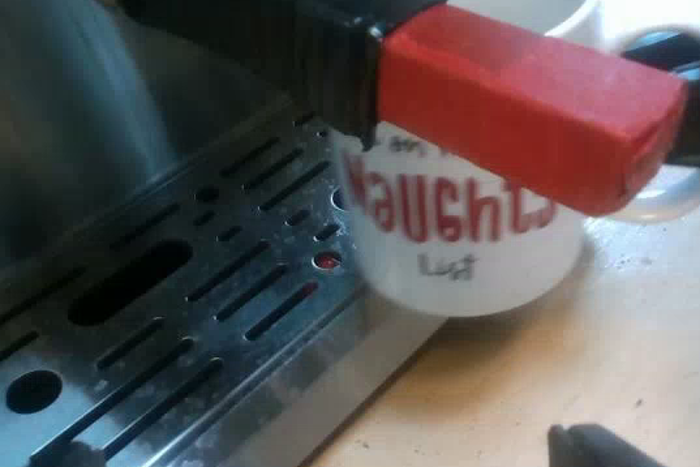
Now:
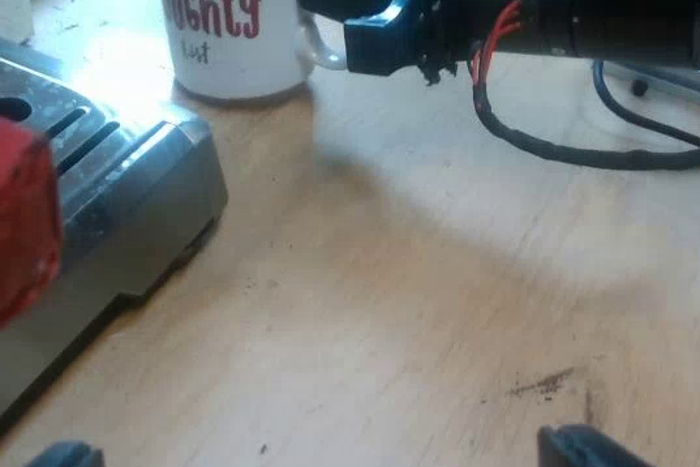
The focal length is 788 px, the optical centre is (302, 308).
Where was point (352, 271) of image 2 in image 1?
out of view
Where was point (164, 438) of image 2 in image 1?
[548, 381]
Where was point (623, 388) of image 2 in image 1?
out of view
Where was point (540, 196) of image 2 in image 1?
out of view
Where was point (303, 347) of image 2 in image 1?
[679, 318]
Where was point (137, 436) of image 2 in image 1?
[523, 375]
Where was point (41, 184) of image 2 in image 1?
[677, 109]
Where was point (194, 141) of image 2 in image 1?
hidden
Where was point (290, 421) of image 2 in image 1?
[666, 381]
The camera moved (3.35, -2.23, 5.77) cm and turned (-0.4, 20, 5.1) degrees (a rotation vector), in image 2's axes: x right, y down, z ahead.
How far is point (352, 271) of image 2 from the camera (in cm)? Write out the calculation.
In image 1: out of view, so can't triangulate
Estimated depth ~ 34.5 cm
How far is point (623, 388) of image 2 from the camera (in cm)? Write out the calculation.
In image 1: out of view, so can't triangulate
Estimated depth ~ 31.3 cm
